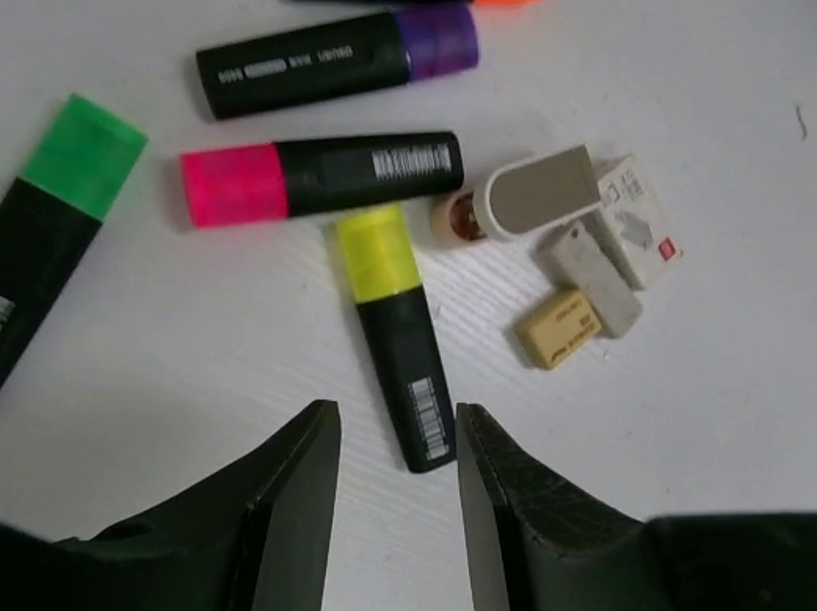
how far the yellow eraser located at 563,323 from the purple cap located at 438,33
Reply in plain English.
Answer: That's roughly 12.5 centimetres.
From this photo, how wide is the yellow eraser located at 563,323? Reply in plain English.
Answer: roughly 3.4 centimetres
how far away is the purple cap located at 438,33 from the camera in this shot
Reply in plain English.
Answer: Estimated at 22.9 centimetres.
